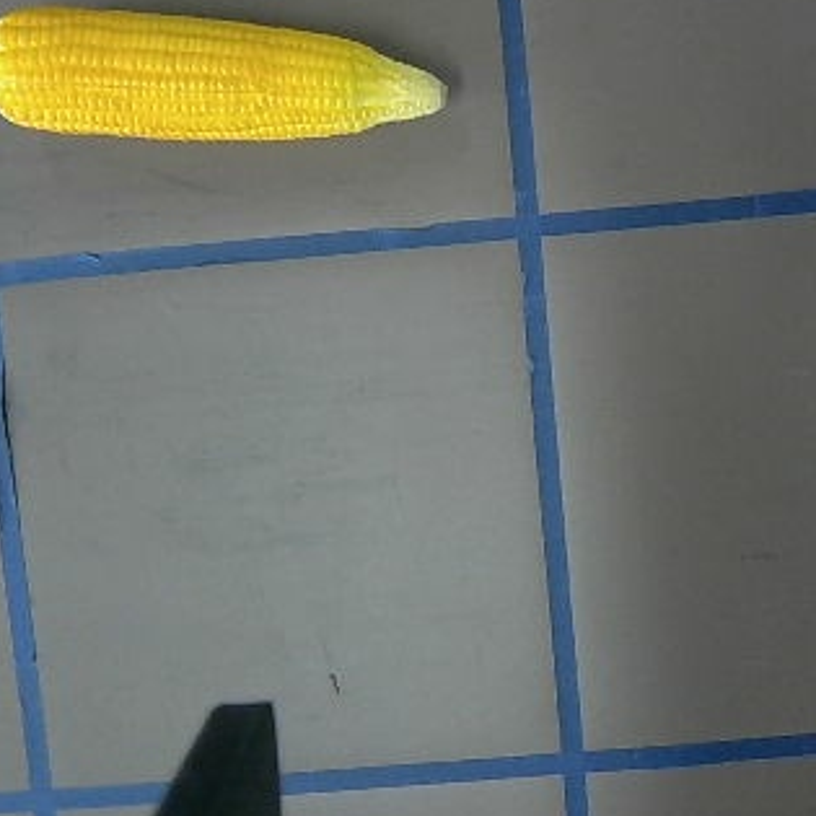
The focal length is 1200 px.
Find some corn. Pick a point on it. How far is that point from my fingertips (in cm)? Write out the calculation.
Where the fingertips would meet: pixel (633, 727), depth ≈ 16.0 cm
Corn: pixel (71, 71), depth ≈ 46.8 cm
Forward = object depth - fingertip depth = 46.8 - 16.0 = 30.8 cm
Right of the fingertips ≈ -19.7 cm
Down from the fingertips ≈ -14.4 cm
Distance = √(forward² + right² + down²) = √(30.8² + (-19.7)² + (-14.4)²) = 39.3 cm
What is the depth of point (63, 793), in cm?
53.8
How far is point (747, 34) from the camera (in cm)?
50.5
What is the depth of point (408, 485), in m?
0.523
